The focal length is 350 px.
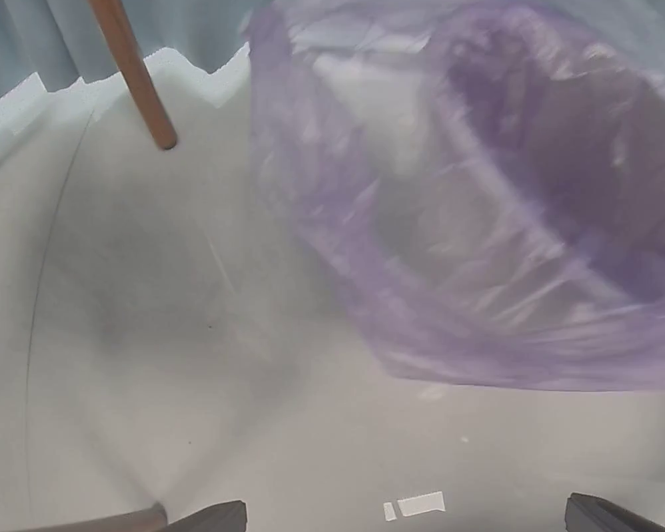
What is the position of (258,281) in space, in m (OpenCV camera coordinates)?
(-0.075, 0.014, 0.351)

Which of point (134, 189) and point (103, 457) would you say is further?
point (134, 189)

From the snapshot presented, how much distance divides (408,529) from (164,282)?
0.34 meters

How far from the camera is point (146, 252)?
1.189 feet

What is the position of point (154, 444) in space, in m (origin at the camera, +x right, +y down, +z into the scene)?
(-0.169, 0.154, 0.278)

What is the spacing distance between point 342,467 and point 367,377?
87 millimetres

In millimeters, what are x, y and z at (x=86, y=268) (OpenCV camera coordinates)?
(-272, -7, 353)

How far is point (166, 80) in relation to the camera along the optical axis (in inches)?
19.07

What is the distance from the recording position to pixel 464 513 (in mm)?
250

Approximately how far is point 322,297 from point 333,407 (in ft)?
0.35

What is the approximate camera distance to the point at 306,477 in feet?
0.88

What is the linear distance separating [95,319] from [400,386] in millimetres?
318

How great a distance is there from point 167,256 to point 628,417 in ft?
1.85

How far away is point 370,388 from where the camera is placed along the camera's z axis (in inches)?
12.07

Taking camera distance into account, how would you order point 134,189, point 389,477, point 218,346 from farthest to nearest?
1. point 134,189
2. point 218,346
3. point 389,477

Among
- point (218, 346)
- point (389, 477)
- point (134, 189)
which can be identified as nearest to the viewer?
point (389, 477)

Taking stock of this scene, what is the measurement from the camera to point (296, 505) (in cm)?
25.7

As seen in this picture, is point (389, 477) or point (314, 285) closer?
point (389, 477)

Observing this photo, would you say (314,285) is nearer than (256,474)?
No

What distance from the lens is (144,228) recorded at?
37.5cm

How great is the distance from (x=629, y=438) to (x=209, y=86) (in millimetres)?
726

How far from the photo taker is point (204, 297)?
0.34 meters

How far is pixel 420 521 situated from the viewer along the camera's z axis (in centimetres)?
24.8
